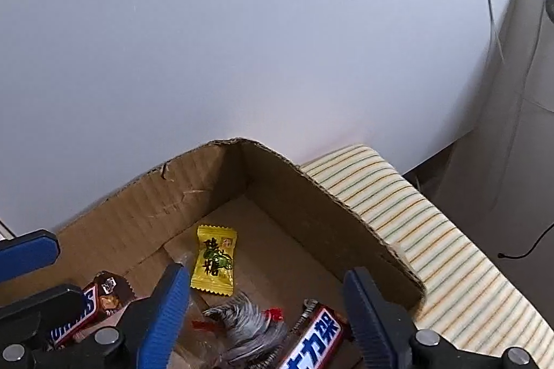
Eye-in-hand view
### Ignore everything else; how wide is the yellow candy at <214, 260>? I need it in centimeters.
2.5cm

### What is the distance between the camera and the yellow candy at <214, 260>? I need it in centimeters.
21.5cm

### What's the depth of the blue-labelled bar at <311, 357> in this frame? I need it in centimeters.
14.8cm

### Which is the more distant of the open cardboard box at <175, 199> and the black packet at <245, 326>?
the open cardboard box

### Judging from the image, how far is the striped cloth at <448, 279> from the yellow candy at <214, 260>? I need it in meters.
0.167m

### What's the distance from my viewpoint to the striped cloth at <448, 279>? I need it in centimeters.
20.4cm

